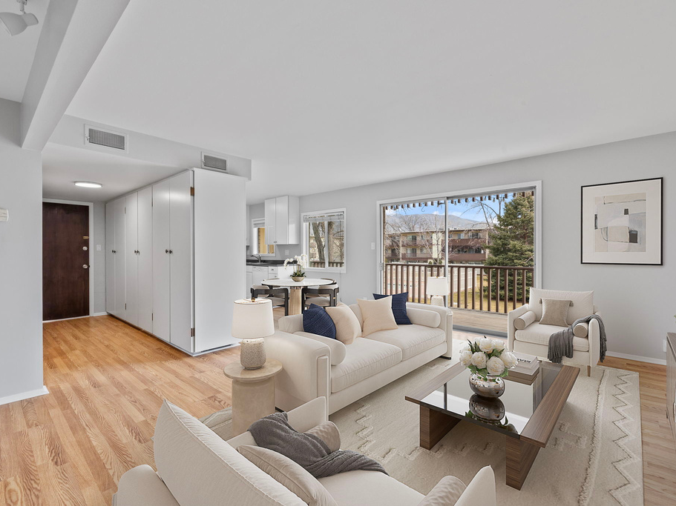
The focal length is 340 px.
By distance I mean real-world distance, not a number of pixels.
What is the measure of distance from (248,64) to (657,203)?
4277 millimetres

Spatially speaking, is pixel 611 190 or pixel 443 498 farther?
pixel 611 190

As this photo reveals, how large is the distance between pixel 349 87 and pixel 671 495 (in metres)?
3.05

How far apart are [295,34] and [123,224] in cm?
506

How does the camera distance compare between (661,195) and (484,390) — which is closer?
(484,390)

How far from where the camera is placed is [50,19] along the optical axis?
1.66m

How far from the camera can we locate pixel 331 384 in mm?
2427

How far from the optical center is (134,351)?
418 centimetres

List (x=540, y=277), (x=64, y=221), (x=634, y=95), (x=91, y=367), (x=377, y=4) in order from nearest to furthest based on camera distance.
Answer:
1. (x=377, y=4)
2. (x=634, y=95)
3. (x=91, y=367)
4. (x=540, y=277)
5. (x=64, y=221)

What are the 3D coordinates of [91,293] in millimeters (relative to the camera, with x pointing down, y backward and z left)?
(751, -6263, 4542)

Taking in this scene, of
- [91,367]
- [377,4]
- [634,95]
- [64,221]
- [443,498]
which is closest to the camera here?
[443,498]

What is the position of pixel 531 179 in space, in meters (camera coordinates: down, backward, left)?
(-0.96, -4.53, -2.53)

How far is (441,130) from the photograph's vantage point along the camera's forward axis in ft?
11.5

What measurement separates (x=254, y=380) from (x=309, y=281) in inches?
127

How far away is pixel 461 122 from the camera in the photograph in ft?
10.8

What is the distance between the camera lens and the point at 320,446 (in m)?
1.29

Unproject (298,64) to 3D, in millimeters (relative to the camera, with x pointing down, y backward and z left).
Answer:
(-1245, -2254, 261)

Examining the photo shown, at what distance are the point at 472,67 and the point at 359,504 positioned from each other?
2.52 metres

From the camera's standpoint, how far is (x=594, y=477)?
188 centimetres

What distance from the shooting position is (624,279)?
390 centimetres

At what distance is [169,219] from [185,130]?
1.33m

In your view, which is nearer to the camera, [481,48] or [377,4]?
[377,4]

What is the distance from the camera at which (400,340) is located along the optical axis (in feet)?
10.4
